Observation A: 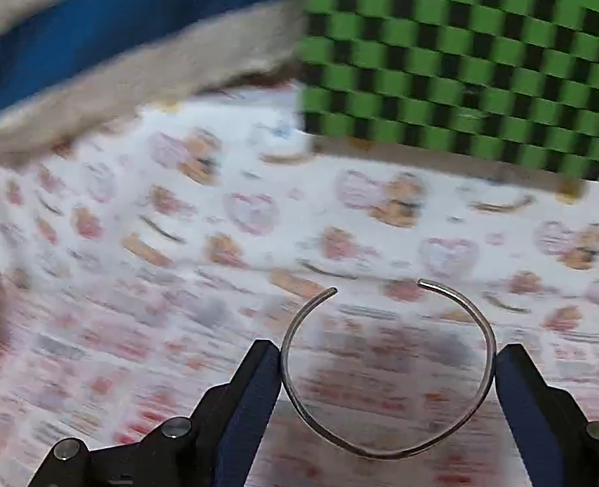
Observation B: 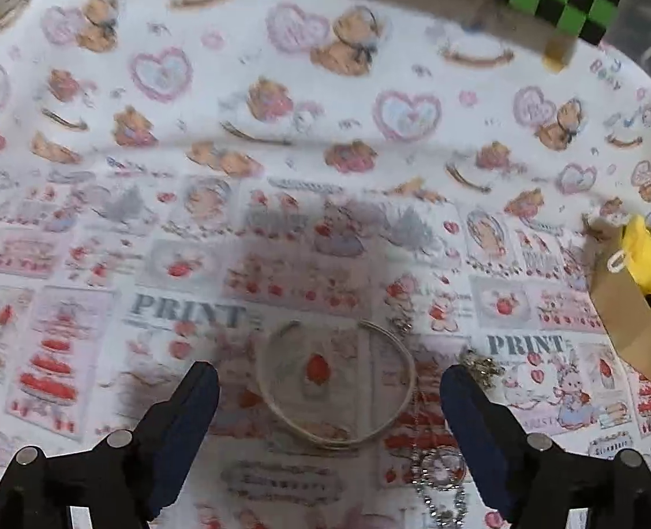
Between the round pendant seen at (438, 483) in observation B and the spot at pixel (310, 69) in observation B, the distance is 19.7 centimetres.
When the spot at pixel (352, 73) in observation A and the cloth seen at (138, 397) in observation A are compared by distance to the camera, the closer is the spot at pixel (352, 73) in observation A.
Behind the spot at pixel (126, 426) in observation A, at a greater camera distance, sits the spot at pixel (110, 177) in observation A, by 7.2 centimetres.
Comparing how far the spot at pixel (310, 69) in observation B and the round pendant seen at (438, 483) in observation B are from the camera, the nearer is the round pendant seen at (438, 483) in observation B.
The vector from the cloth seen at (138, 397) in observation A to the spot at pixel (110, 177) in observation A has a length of 15.9 centimetres.
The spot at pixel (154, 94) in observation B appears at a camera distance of 16.2 centimetres.
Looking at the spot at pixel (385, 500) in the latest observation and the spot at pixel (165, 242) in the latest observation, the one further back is the spot at pixel (165, 242) in the latest observation.
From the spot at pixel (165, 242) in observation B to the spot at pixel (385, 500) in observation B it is 16.2 centimetres.
